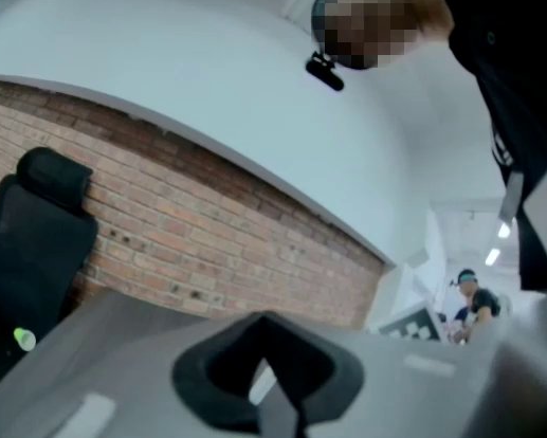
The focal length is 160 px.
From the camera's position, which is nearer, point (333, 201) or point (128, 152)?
point (128, 152)

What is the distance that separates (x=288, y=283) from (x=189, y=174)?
0.678m

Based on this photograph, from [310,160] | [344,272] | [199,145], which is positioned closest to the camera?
[199,145]

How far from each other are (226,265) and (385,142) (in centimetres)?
153.3

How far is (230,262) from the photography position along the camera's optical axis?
0.633m

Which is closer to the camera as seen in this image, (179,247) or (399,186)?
(179,247)

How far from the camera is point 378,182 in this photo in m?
1.031

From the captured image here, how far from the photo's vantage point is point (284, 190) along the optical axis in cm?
71.7

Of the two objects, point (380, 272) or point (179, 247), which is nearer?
point (179, 247)

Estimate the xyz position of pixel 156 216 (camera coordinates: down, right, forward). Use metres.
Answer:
(-0.016, -0.431, 0.503)

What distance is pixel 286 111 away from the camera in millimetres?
656

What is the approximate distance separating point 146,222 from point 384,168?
1.518 m

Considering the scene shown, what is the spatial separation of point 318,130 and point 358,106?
0.602 meters

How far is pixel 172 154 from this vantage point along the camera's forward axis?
540 millimetres

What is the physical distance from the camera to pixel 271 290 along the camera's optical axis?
72.3 centimetres

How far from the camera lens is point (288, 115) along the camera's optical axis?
66.2 centimetres

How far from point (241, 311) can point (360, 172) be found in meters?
1.004

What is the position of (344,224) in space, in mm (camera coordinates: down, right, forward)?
(28, 389, 847)

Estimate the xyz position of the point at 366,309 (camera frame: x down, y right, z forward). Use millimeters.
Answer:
(777, 835, 1186)

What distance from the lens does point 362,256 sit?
1.116 m

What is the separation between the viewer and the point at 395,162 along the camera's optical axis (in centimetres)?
124.7

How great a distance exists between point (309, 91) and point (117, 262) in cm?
118.4

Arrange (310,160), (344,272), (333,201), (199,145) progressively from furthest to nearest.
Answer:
(344,272) → (333,201) → (310,160) → (199,145)
